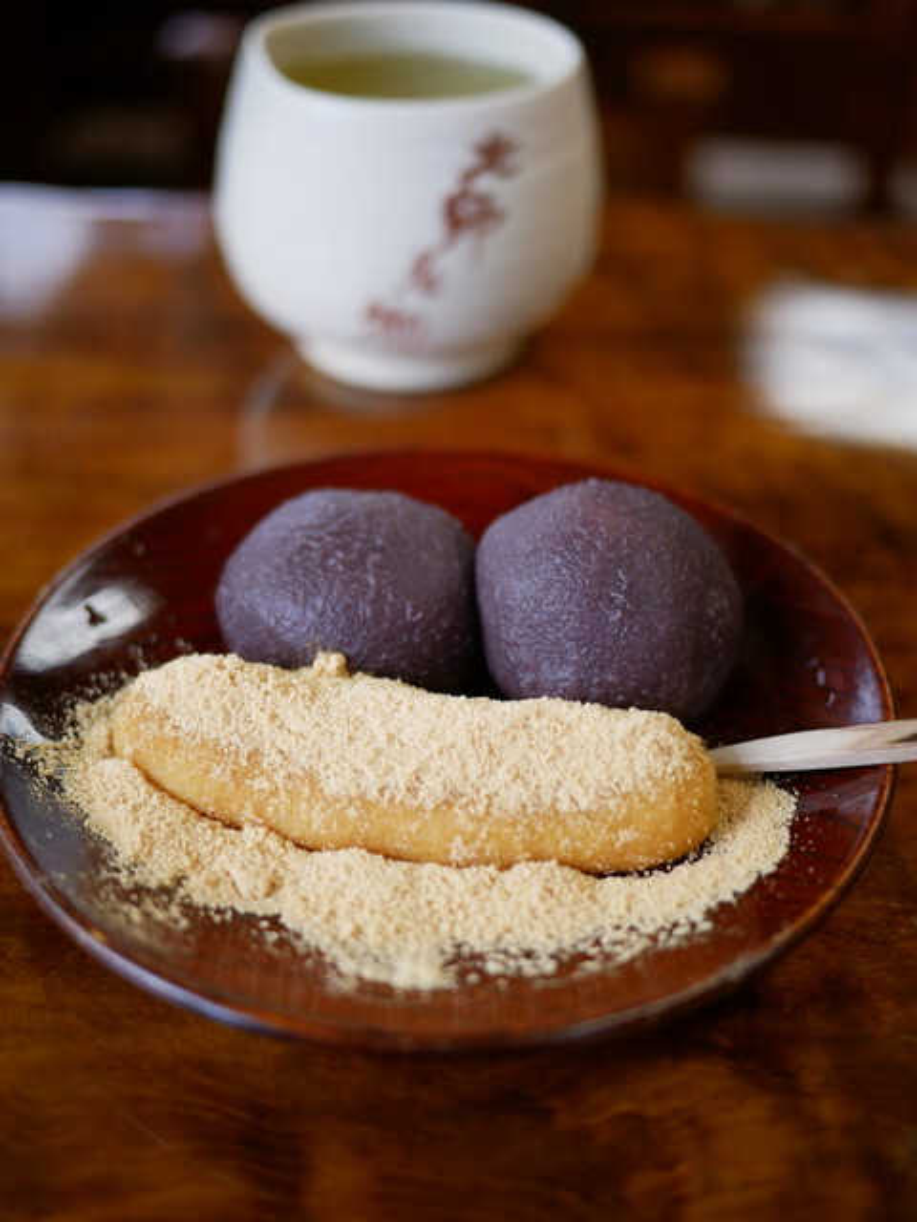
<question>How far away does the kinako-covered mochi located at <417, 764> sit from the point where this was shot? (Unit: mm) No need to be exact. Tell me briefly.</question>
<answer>309 mm or so.</answer>
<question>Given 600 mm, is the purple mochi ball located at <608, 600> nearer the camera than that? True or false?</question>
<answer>True</answer>
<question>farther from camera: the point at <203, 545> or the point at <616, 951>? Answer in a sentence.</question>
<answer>The point at <203, 545> lies farther out.</answer>
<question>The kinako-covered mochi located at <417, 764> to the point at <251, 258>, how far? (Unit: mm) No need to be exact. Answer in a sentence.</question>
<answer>The distance is about 169 mm.</answer>
